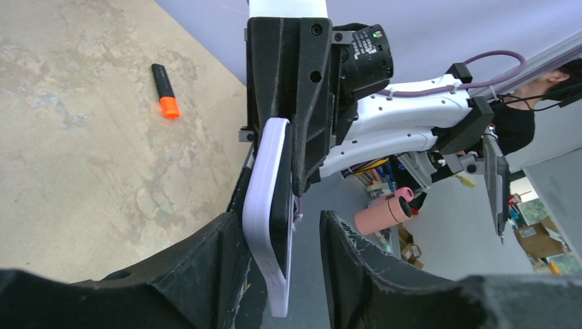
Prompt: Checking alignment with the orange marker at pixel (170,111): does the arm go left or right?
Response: My answer: left.

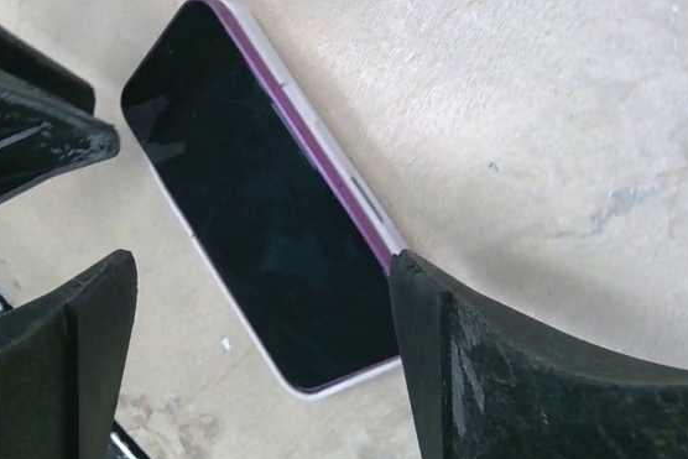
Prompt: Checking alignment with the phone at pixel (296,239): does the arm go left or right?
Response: My answer: right.

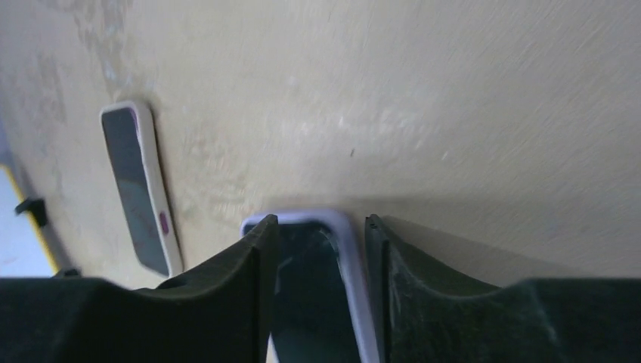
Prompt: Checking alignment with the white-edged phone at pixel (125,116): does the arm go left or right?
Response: My answer: left.

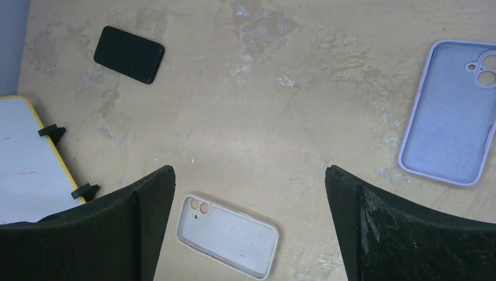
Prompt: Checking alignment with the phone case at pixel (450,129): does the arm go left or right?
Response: My answer: right.

